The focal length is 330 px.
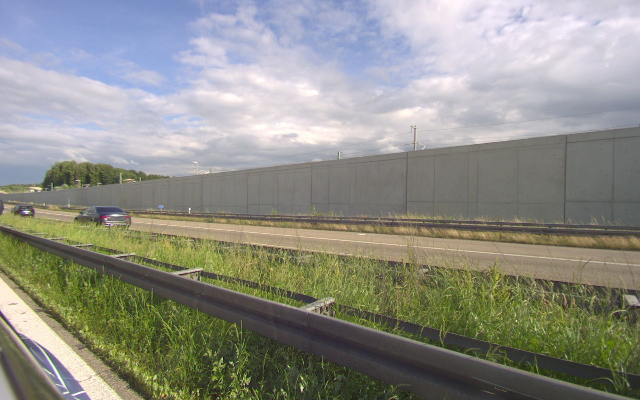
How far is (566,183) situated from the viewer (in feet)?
64.1

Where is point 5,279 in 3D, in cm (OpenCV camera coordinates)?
(-617, 155, 663)

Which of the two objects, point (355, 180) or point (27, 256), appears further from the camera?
point (355, 180)

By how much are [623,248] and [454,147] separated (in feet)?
39.9

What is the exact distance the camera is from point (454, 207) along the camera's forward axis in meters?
23.7

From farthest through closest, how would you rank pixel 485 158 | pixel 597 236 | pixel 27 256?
pixel 485 158
pixel 597 236
pixel 27 256

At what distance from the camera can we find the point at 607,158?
1838cm

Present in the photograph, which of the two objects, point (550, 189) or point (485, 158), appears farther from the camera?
point (485, 158)

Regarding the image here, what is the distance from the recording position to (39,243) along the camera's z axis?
7894mm

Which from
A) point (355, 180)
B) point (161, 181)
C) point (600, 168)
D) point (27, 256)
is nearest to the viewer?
point (27, 256)

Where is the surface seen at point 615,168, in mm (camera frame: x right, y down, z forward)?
(16393, -1588, 18165)

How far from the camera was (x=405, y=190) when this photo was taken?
85.7 ft

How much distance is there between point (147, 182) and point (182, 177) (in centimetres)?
1212

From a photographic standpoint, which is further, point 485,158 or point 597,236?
point 485,158

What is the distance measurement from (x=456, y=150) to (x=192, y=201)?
3639cm

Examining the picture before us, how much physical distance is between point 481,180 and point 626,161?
23.7 ft

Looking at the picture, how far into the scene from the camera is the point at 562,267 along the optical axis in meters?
8.58

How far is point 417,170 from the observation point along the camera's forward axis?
25555 mm

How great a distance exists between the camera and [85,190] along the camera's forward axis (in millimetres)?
79428

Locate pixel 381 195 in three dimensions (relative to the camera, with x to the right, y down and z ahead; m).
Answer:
(5.53, -0.27, 27.49)

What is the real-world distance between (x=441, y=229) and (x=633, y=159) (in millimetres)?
10716

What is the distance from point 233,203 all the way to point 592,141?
34181mm

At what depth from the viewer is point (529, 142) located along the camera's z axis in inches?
818
